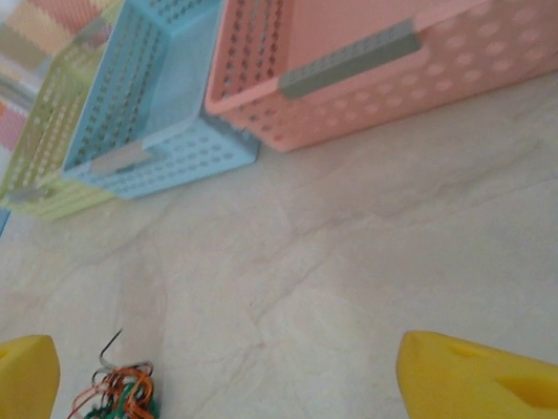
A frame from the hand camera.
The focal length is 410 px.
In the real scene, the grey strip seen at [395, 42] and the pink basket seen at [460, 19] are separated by 1.1 in, point to point.
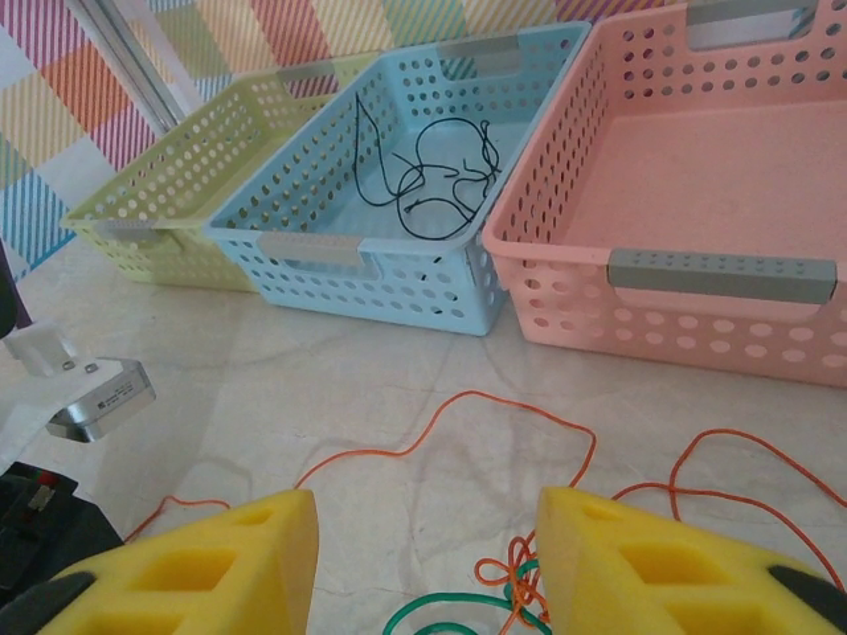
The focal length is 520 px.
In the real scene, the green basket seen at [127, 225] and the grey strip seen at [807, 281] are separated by 17.4 in, point to point.
